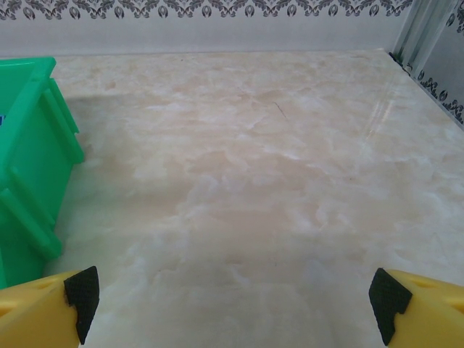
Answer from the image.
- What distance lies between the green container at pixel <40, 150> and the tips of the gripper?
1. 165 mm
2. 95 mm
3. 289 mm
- 1
